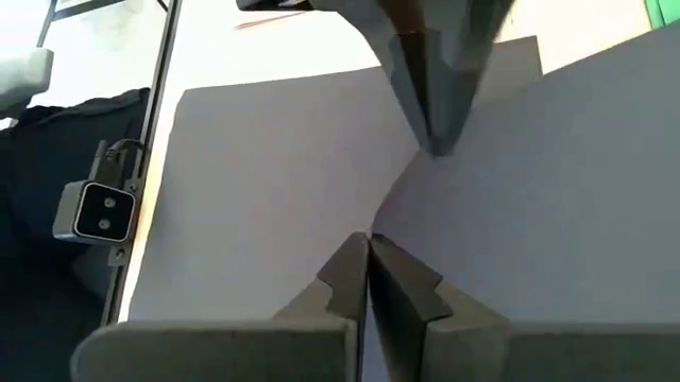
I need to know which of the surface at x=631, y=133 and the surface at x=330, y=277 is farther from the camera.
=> the surface at x=631, y=133
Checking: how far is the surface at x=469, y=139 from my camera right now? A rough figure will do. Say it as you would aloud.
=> twenty-three centimetres
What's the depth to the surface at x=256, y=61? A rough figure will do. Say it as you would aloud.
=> thirty-three centimetres
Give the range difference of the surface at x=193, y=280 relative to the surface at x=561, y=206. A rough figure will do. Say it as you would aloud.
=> eight centimetres
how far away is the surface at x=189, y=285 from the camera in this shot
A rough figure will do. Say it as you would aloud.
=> twenty-eight centimetres
